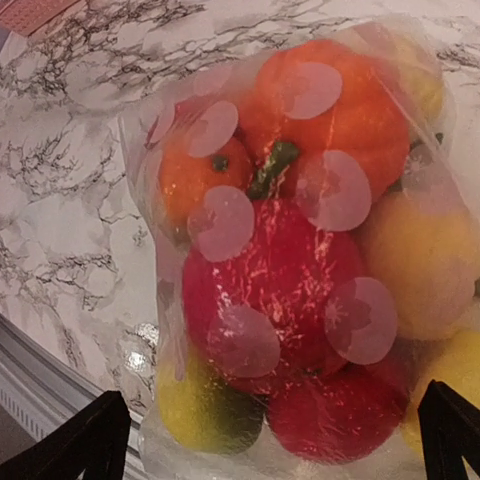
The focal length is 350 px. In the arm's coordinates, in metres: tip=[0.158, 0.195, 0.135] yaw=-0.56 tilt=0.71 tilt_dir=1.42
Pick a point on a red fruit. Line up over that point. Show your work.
Red fruit: pixel (254, 304)
Where the gripper would land: (335, 349)
Error right in the image ≈ -0.014 m
Error up in the image ≈ 0.031 m
Image right, in the arm's axes = (cos(yaw), sin(yaw)) = (cos(-0.56), sin(-0.56)) = (0.847, -0.531)
Image up, in the arm's axes = (-sin(yaw), cos(yaw)) = (0.531, 0.847)
Move = error right × image right + error up × image up = -0.014 × (0.847, -0.531) + 0.031 × (0.531, 0.847) = (0.005, 0.034) m
Target = tip + move = (0.158, 0.195) + (0.005, 0.034) = (0.163, 0.229) m
Length of the move = √(0.005² + 0.034²) = 0.034 m
Already lined up (within 0.02 m)? 0.034 ≥ 0.02, so no
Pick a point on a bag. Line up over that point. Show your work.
Bag: pixel (321, 132)
Where the gripper would land: (335, 349)
Error right in the image ≈ 0.013 m (measured in the arm's xy plane; from this camera angle, the point appears left of the landing spot)
Error up in the image ≈ 0.092 m
Image right, in the arm's axes = (cos(yaw), sin(yaw)) = (cos(-0.56), sin(-0.56)) = (0.847, -0.531)
Image up, in the arm's axes = (-sin(yaw), cos(yaw)) = (0.531, 0.847)
Move = error right × image right + error up × image up = 0.013 × (0.847, -0.531) + 0.092 × (0.531, 0.847) = (0.060, 0.071) m
Target = tip + move = (0.158, 0.195) + (0.060, 0.071) = (0.218, 0.266) m
Length of the move = √(0.060² + 0.071²) = 0.093 m
Already lined up (within 0.02 m)? 0.093 ≥ 0.02, so no
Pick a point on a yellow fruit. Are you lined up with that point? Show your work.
Yellow fruit: pixel (477, 365)
Where the gripper would land: (335, 349)
Error right in the image ≈ 0.077 m
Error up in the image ≈ -0.002 m
Image right, in the arm's axes = (cos(yaw), sin(yaw)) = (cos(-0.56), sin(-0.56)) = (0.847, -0.531)
Image up, in the arm's axes = (-sin(yaw), cos(yaw)) = (0.531, 0.847)
Move = error right × image right + error up × image up = 0.077 × (0.847, -0.531) + (-0.002) × (0.531, 0.847) = (0.064, -0.043) m
Target = tip + move = (0.158, 0.195) + (0.064, -0.043) = (0.222, 0.152) m
Length of the move = √(0.064² + (-0.043)²) = 0.077 m
Lined up (within 0.02 m)? 0.077 ≥ 0.02, so no
